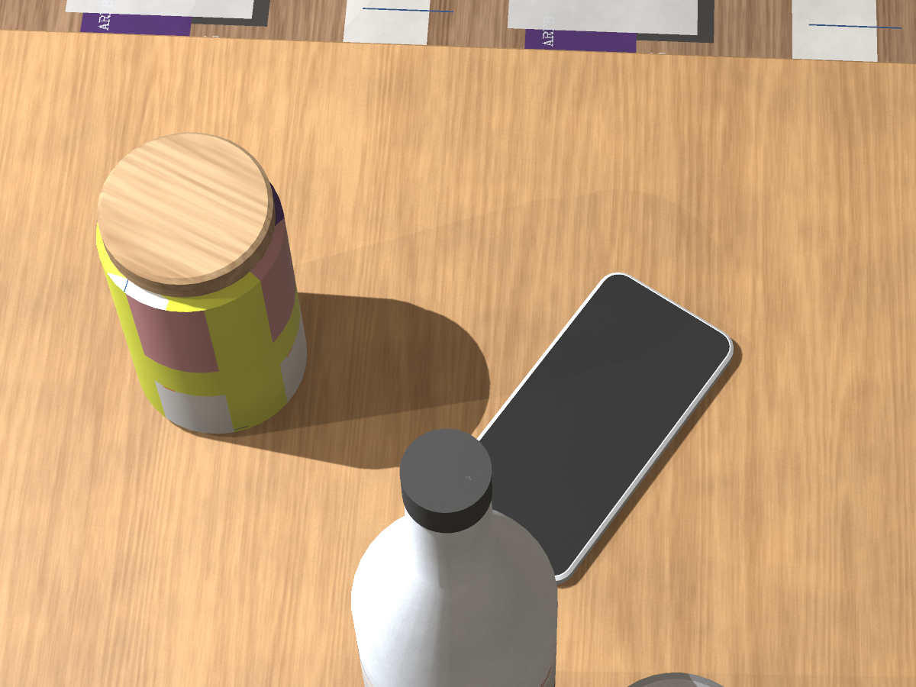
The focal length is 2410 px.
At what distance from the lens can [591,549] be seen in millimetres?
1090

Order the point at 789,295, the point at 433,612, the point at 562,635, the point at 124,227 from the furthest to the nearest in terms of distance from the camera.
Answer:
1. the point at 789,295
2. the point at 562,635
3. the point at 124,227
4. the point at 433,612

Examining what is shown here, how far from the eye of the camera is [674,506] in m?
1.10

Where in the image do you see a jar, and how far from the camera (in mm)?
(203,281), 995 mm

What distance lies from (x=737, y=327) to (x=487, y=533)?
1.181ft

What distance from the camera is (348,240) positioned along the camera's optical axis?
116.9 centimetres

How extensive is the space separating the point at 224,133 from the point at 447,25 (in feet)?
2.62

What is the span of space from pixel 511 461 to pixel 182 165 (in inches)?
8.25

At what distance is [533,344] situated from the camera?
1140 mm

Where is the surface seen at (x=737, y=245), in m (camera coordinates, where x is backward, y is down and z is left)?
(-1.162, -0.047, -0.135)

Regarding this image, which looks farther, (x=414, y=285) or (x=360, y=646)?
(x=414, y=285)

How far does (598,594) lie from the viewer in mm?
1083

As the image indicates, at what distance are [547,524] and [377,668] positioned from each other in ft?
0.74

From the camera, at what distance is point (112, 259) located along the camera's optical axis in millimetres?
1007

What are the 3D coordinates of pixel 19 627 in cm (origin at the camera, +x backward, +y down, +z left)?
(-108.2, 12.7, 19.7)

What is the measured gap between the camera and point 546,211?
117.3 centimetres

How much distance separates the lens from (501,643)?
2.812ft
